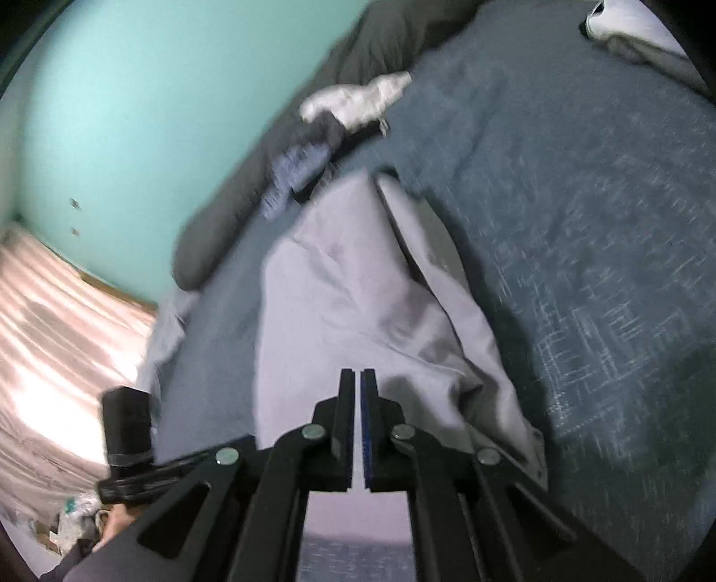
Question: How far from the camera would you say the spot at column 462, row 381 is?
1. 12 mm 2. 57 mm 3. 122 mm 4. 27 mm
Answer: 3

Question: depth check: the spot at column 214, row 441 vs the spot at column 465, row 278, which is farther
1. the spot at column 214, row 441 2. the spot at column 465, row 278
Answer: 1

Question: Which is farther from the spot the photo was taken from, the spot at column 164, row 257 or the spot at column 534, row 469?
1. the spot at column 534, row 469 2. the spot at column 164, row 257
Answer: 2

